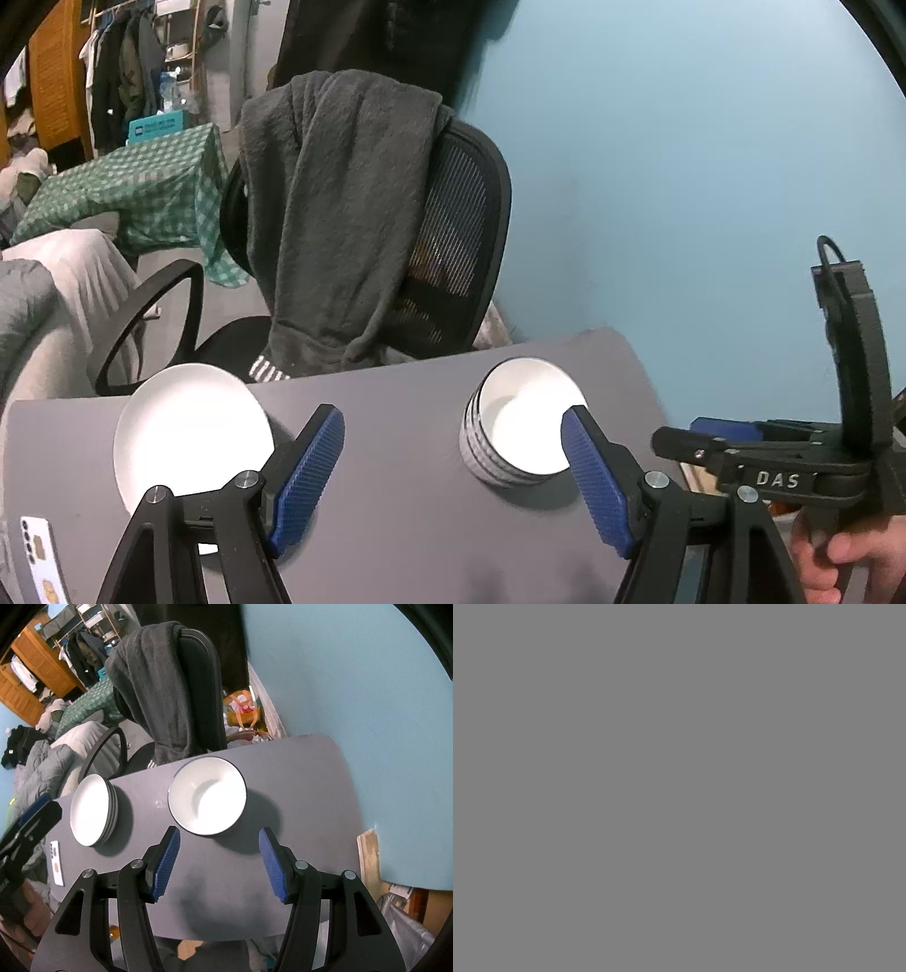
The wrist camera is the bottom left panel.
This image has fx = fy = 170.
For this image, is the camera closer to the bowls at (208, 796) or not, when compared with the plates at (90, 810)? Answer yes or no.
yes
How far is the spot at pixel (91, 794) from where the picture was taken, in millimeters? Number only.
353
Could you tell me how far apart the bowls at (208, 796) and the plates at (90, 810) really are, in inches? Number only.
12.2
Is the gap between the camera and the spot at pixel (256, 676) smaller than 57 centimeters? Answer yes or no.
no
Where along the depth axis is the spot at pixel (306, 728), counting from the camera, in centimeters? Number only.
44.0
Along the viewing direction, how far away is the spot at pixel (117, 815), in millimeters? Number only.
343
